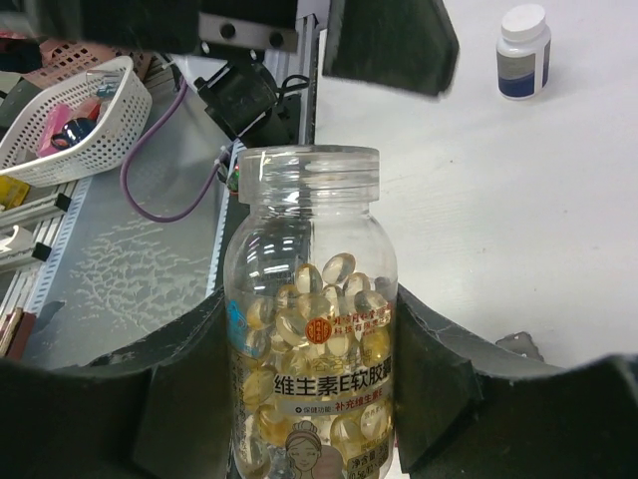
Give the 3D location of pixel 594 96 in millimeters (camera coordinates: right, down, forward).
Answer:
(288, -151, 402)

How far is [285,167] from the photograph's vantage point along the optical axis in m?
0.091

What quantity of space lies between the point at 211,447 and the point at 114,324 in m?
0.512

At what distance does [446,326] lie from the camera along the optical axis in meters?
0.097

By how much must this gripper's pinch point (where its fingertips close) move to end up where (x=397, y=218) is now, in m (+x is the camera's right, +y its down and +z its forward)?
(0.089, -0.042, 0.284)

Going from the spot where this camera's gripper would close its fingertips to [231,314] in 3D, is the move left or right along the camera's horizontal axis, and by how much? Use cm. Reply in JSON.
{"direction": "left", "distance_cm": 2.1}

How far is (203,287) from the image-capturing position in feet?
1.638

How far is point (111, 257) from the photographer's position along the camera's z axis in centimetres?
61.0

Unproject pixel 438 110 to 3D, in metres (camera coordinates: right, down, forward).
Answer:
(0.148, -0.161, 0.480)

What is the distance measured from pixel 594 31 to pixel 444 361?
53.3 cm

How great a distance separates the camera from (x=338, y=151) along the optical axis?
93 mm

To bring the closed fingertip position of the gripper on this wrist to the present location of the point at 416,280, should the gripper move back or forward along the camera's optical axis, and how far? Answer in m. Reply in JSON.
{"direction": "forward", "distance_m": 0.242}

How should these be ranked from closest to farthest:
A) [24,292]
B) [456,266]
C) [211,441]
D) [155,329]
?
1. [211,441]
2. [456,266]
3. [155,329]
4. [24,292]

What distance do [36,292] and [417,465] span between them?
0.750 m

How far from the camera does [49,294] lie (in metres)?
0.632

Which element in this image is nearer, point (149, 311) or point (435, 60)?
point (435, 60)

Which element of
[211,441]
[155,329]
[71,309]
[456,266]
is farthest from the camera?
[71,309]

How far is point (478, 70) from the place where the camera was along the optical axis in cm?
48.3

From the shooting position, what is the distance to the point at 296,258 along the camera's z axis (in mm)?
91

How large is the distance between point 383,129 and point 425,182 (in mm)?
107

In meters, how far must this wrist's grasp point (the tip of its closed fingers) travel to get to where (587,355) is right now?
0.274

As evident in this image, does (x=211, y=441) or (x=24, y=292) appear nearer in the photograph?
(x=211, y=441)

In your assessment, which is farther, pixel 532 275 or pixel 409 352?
pixel 532 275

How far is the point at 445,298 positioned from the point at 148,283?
40.2 cm

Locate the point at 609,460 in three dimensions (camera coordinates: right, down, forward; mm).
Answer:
(29, 22, 38)

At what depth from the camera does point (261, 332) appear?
92 mm

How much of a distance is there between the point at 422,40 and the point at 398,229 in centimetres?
32.9
